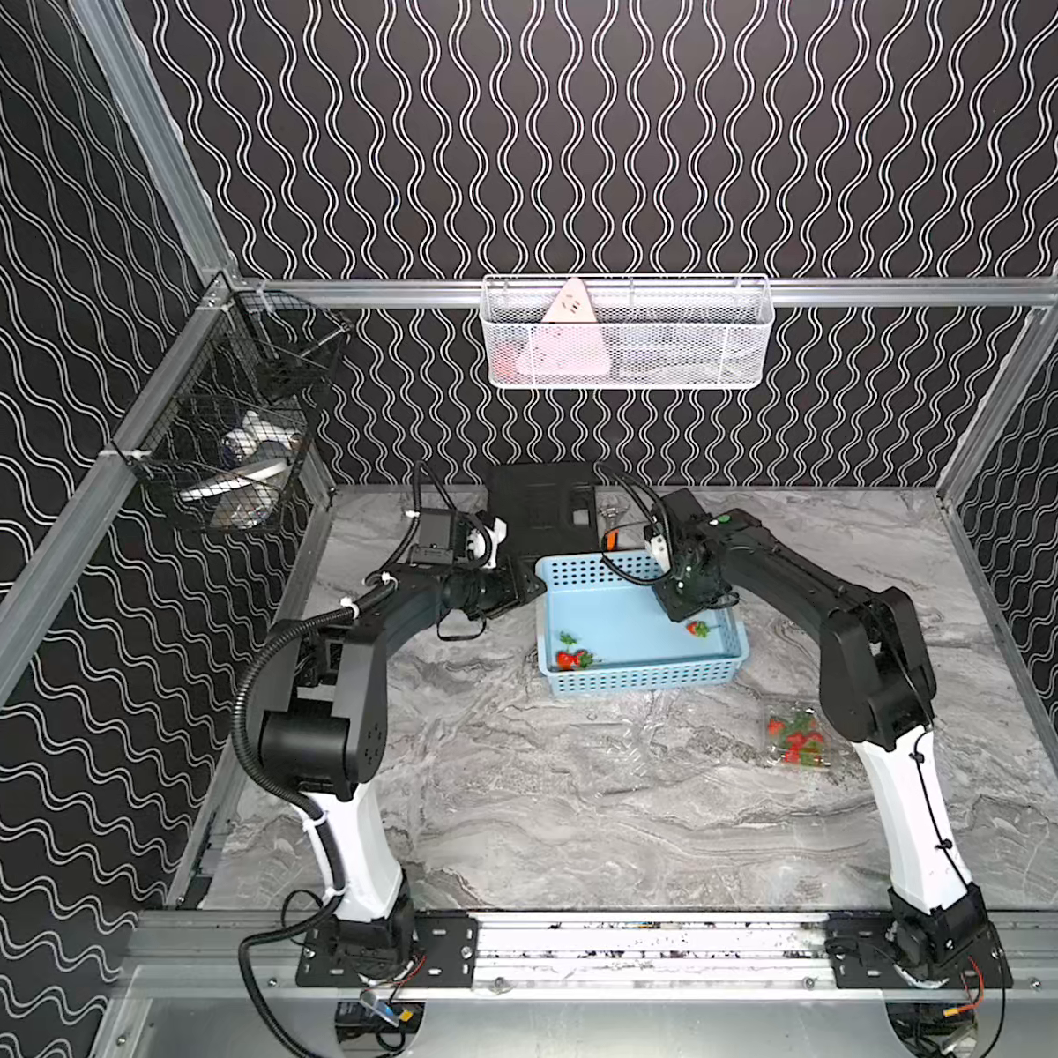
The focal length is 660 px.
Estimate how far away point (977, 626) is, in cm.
104.3
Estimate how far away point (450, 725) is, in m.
0.938
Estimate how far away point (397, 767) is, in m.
0.899
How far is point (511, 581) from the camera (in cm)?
86.6
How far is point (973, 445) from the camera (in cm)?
115.1
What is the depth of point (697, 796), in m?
0.875
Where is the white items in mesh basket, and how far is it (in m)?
(254, 457), 0.866 m
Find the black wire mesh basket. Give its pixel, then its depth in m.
(225, 447), 0.851 m
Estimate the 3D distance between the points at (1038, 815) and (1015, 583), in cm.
38.6
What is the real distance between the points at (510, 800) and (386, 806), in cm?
16.2
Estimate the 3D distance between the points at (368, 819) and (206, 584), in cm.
50.8
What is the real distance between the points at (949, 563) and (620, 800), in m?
0.696
